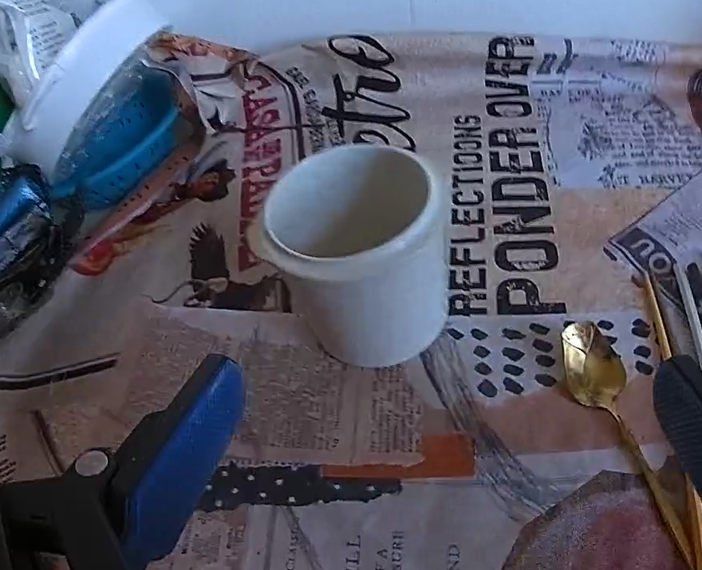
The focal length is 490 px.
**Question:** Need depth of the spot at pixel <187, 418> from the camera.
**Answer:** 9.6 centimetres

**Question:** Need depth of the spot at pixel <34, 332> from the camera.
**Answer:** 34.8 centimetres

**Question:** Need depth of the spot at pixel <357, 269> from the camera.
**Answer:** 20.3 centimetres

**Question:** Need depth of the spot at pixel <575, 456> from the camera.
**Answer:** 21.6 centimetres

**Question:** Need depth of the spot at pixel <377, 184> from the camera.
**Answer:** 25.1 centimetres

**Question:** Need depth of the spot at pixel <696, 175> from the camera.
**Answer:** 30.6 centimetres

